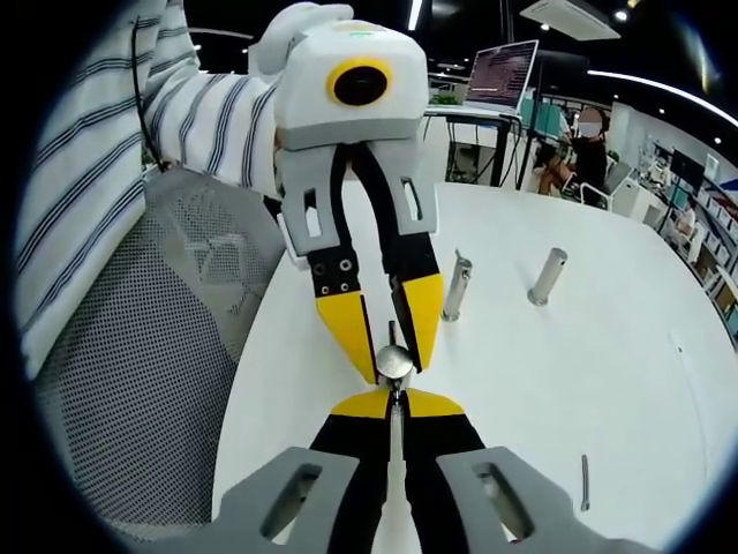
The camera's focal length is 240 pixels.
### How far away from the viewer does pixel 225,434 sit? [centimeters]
The camera is 12.8 centimeters from pixel 225,434.

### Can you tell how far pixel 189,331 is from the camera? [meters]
0.162 meters from the camera.

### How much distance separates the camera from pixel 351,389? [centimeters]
It's 16.7 centimeters away.

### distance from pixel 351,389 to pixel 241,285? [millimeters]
I get 166 millimeters.

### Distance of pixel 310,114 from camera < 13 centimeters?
Yep.

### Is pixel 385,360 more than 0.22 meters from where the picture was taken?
Nope.

